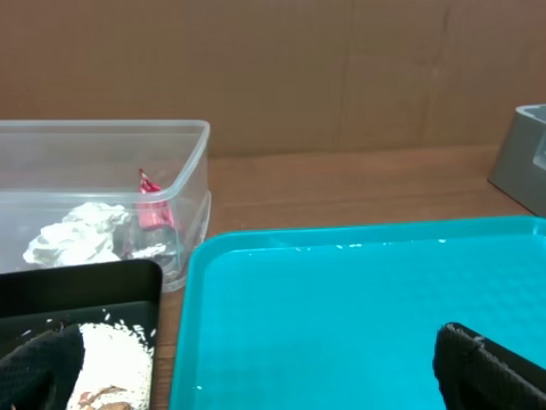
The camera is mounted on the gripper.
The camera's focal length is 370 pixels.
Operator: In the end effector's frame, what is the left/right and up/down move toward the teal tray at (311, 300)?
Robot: 4.5 cm right; 14.9 cm down.
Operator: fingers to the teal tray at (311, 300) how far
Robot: Approx. 24.5 cm.
